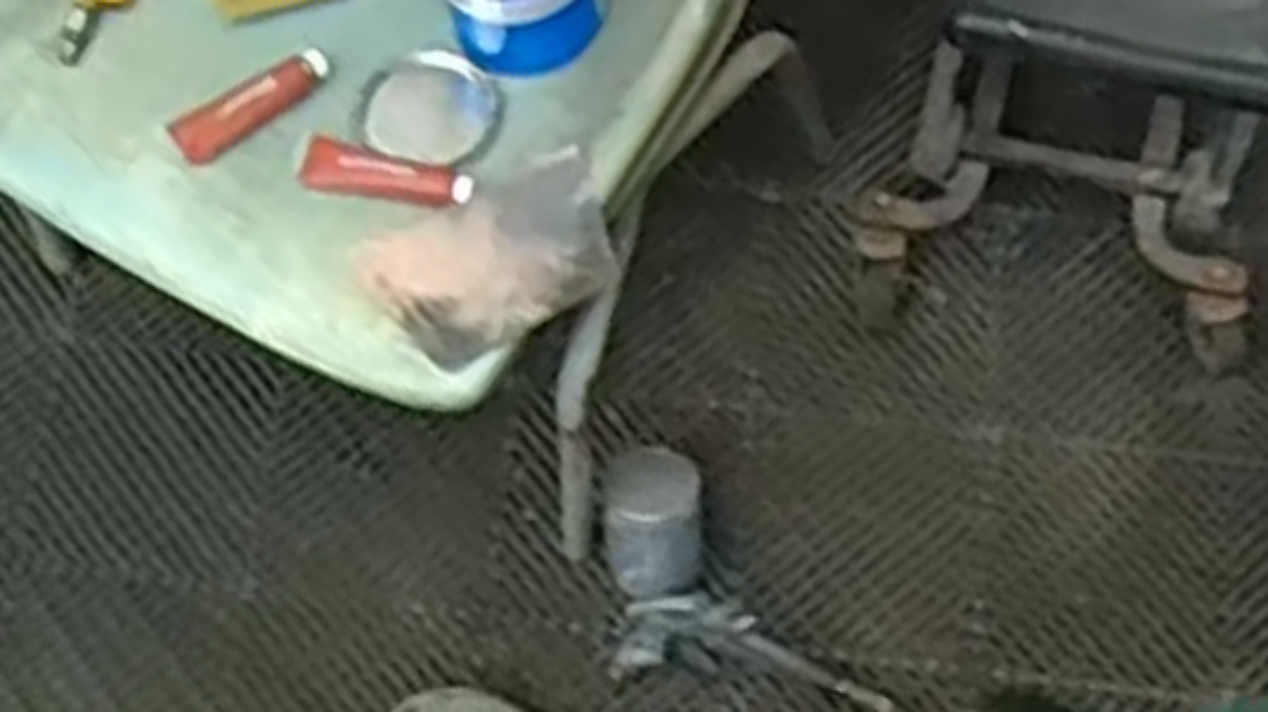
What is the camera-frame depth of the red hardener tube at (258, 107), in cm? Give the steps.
Opposite edges: (177, 149), (323, 53)
Actual size across the view ≈ 11.4 cm
Apparent size = √((323 - 177)² + (149 - 53)²) = 175 px
Focal length ≈ 1760 px
Depth = focal length · actual size / apparent size = 1760 · 11.4 / 175 = 114.7 cm
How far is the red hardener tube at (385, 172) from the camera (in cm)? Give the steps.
Opposite edges: (302, 156), (469, 199)
Actual size across the view ≈ 11.2 cm
Apparent size = √((469 - 302)² + (199 - 156)²) = 172 px
Depth = focal length · actual size / apparent size = 1760 · 11.2 / 172 = 114.6 cm
